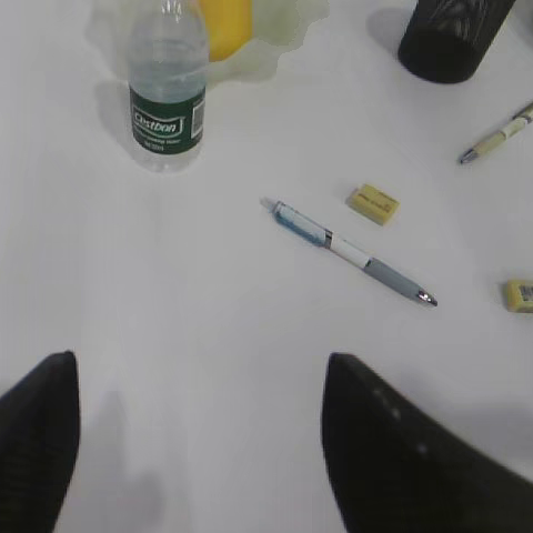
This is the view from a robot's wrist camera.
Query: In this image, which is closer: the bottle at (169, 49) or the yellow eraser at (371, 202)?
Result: the bottle
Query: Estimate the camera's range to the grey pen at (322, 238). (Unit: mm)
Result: about 416 millimeters
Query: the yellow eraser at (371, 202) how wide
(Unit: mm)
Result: about 24 millimeters
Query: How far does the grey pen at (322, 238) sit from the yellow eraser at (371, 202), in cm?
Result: about 5 centimeters
